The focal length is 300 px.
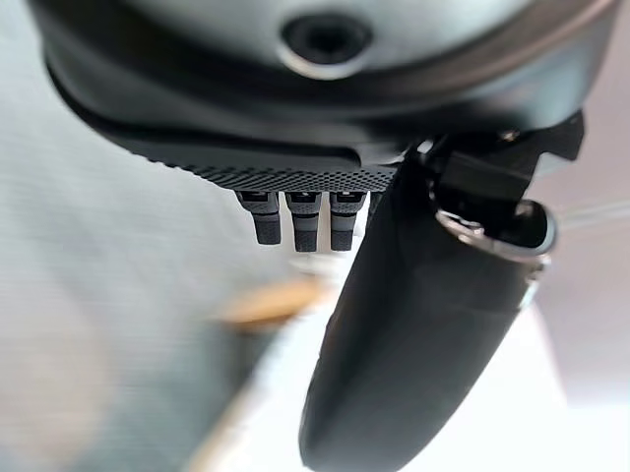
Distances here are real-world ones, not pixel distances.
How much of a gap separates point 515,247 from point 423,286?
0.02 m

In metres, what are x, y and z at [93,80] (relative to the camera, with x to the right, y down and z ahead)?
(-0.036, -0.026, 0.046)

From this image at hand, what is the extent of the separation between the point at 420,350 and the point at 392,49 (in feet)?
0.16

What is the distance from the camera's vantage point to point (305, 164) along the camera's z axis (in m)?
0.07

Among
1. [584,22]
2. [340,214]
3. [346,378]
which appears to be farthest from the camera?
[340,214]

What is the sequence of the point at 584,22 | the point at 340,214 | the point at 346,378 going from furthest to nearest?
1. the point at 340,214
2. the point at 346,378
3. the point at 584,22

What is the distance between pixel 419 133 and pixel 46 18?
0.06 metres

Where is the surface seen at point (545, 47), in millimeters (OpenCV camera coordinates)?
(29, -27, 39)

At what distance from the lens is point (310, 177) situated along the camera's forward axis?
0.08 metres

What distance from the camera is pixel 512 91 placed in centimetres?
4.4

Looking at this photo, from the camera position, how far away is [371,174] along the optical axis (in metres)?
0.08

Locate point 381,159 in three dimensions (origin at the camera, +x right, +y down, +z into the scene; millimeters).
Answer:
(11, -19, 64)

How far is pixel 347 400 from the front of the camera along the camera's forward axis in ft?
0.20

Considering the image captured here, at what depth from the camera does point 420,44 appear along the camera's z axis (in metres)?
0.04

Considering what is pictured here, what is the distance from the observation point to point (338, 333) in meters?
0.06

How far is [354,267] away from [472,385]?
32 mm

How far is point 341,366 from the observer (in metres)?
0.06

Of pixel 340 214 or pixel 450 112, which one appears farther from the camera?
pixel 340 214

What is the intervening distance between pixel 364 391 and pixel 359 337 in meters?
0.01

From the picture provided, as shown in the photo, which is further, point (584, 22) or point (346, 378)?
point (346, 378)

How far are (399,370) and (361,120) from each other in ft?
0.15

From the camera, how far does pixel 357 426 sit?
6.3 centimetres
